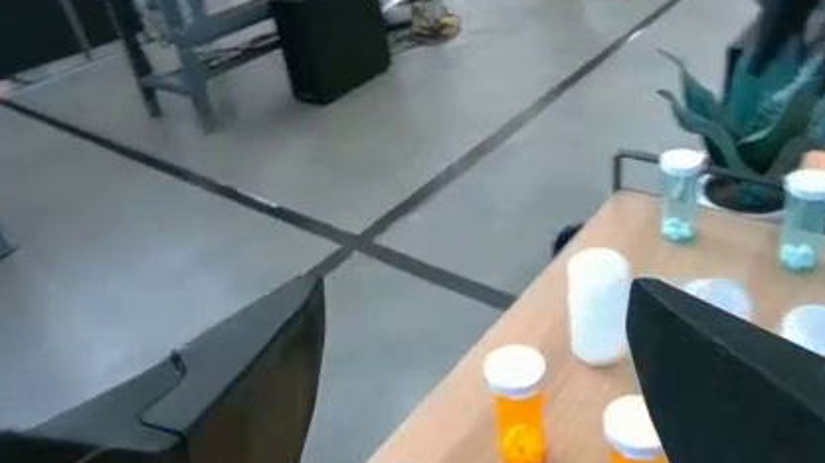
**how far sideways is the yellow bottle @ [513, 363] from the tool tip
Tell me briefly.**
2.6 centimetres to the right.

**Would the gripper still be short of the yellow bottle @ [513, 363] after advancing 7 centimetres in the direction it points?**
yes

